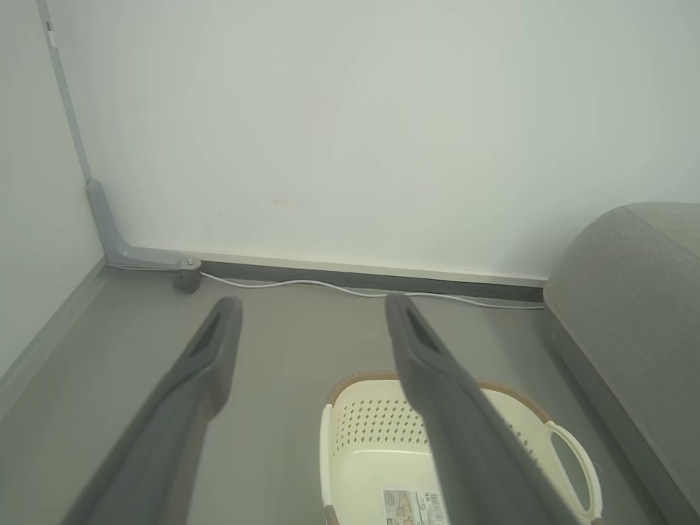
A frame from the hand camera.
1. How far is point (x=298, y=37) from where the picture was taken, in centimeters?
approx. 60 centimeters
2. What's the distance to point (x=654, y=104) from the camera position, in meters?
approx. 0.69 meters
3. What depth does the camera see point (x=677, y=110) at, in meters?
approx. 0.70 meters
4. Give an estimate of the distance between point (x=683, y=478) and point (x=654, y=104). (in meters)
approx. 0.63 meters
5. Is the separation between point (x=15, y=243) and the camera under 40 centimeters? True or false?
false
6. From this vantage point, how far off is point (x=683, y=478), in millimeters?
approx. 444 millimeters
